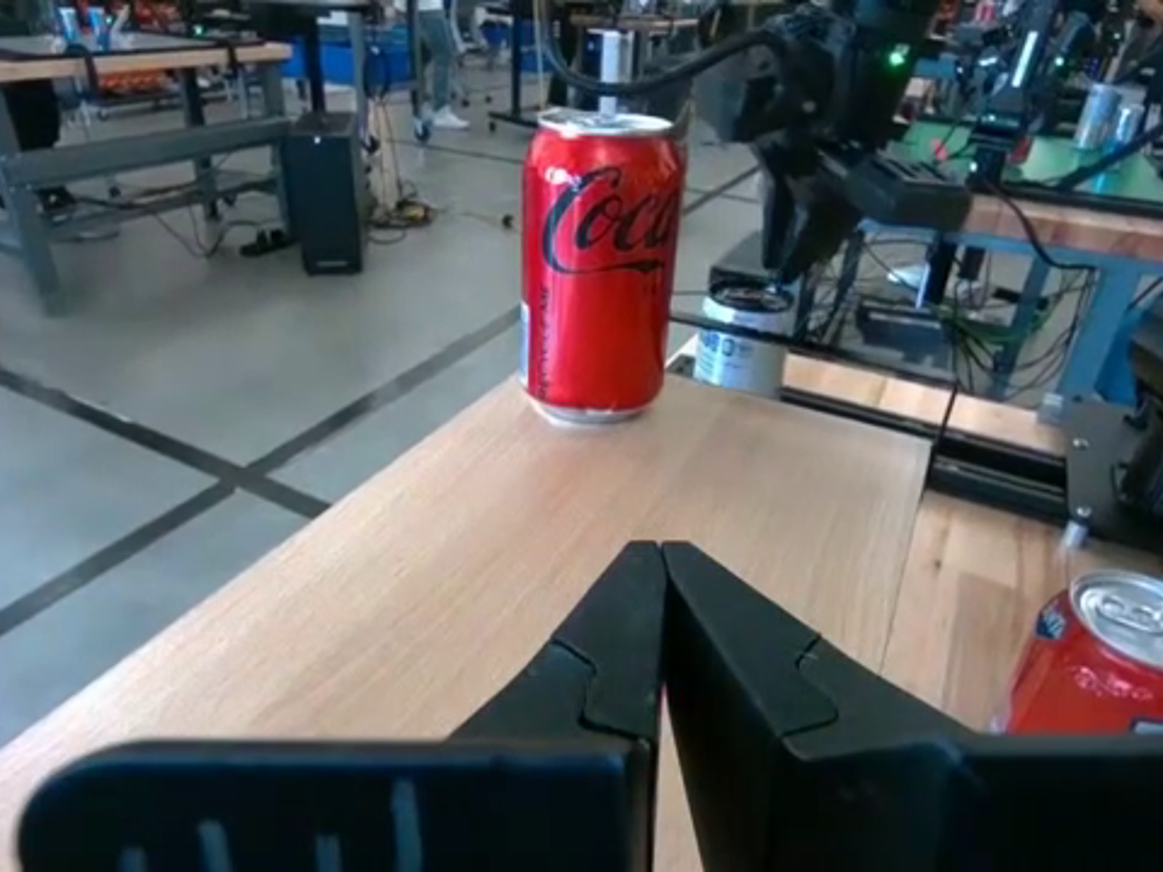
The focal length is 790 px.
> Which of the red Coca-Cola can at (604, 158) or the soda can at (1096, 122) would come nearer the other if slid leftward in the camera's view?
the soda can
> If the camera focused exactly on the soda can at (1096, 122), would the red Coca-Cola can at (604, 158) be blurred because it lies behind the focus or in front of the focus?
in front of the focus
> To swap the places of the soda can at (1096, 122) and the red Coca-Cola can at (604, 158), which way in the image must the soda can at (1096, 122) move, left or right?
left
> To get the soda can at (1096, 122) sharp after focusing on the red Coca-Cola can at (604, 158), would the focus have to move closer in?
no
